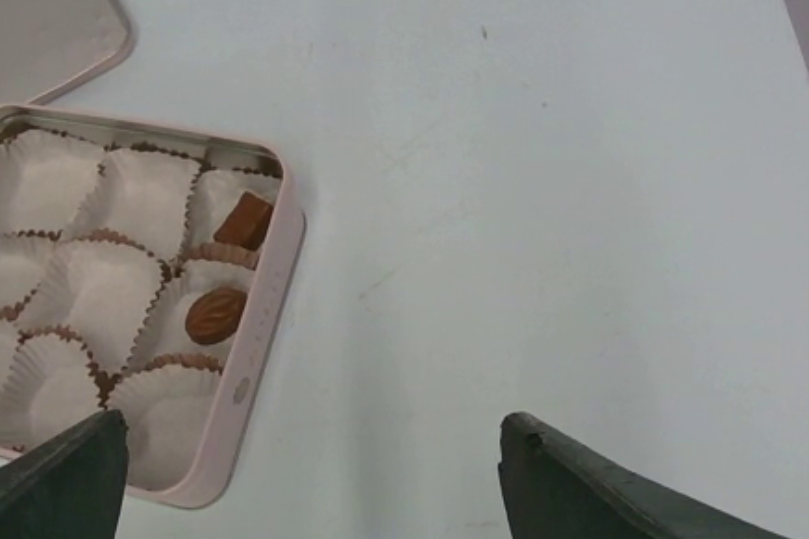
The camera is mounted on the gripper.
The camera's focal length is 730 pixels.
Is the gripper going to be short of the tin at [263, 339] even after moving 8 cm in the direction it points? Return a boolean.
True
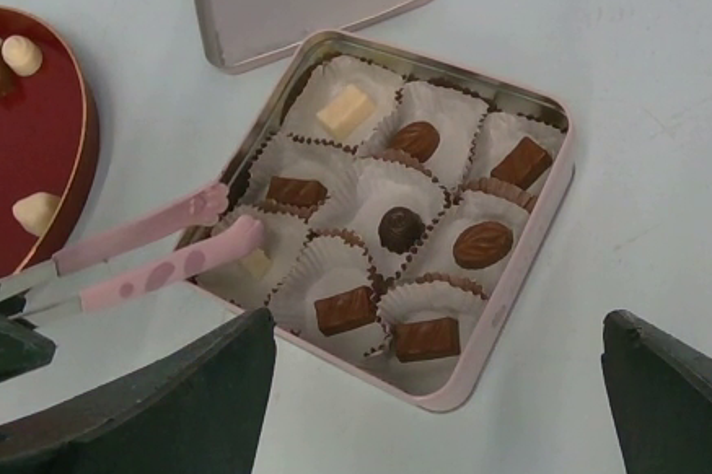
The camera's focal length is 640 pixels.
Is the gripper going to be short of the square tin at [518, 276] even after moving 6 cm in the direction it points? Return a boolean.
True
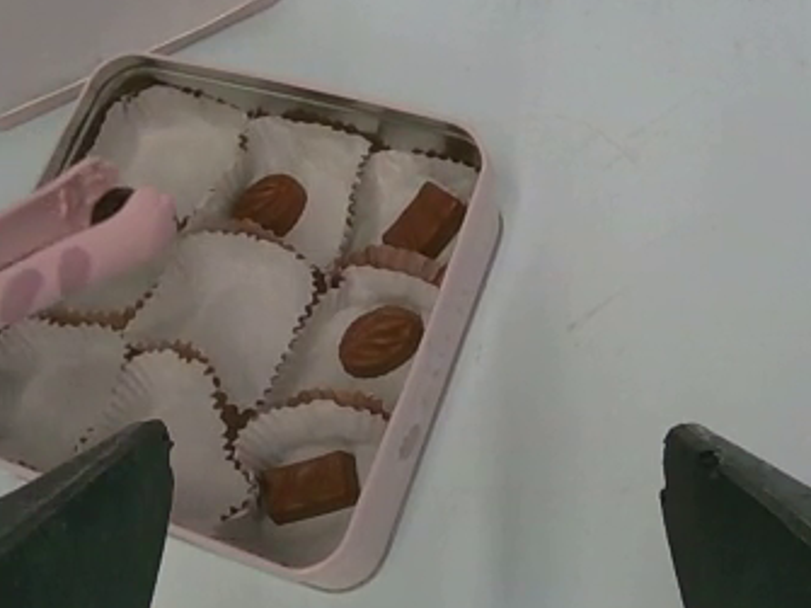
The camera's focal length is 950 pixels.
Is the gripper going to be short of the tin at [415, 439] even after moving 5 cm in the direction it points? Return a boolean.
True
